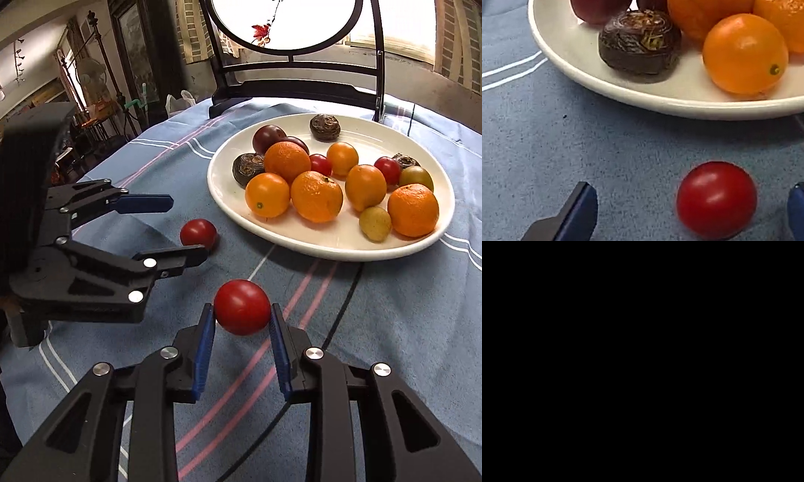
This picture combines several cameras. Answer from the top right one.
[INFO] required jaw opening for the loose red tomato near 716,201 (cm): 3.0
